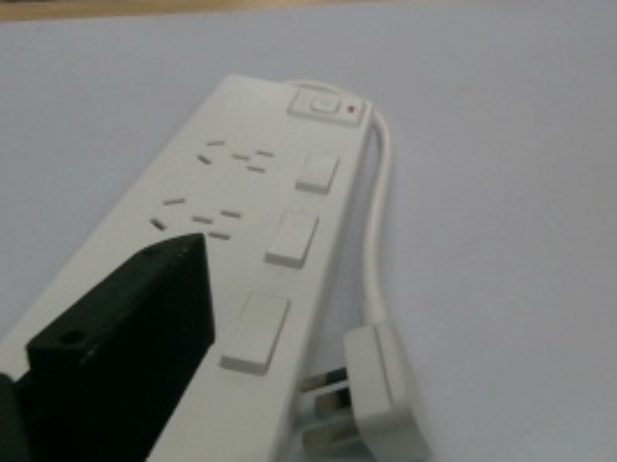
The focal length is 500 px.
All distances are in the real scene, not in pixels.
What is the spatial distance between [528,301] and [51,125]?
0.257 meters

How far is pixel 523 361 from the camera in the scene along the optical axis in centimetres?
18.6

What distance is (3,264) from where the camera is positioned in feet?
0.691

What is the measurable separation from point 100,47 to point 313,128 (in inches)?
7.41

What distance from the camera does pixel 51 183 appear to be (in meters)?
0.248

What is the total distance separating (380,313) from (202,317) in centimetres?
9.2

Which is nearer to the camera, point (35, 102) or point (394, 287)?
point (394, 287)

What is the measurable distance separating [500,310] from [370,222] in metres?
0.067

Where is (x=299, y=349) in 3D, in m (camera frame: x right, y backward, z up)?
(-0.002, -0.159, -0.037)

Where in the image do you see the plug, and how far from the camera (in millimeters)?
(377,393), 136 millimeters

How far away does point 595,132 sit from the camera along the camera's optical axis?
0.320 metres

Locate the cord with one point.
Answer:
(380, 215)

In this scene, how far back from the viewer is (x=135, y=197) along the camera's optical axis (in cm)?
20.7

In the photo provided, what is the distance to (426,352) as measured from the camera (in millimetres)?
187

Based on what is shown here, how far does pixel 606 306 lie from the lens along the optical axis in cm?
20.8

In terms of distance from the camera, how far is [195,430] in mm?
138

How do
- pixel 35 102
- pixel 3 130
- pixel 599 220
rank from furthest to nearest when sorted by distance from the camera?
pixel 35 102
pixel 3 130
pixel 599 220

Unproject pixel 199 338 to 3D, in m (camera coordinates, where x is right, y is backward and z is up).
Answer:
(-0.020, -0.096, -0.020)

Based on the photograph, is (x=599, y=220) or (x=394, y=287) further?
(x=599, y=220)
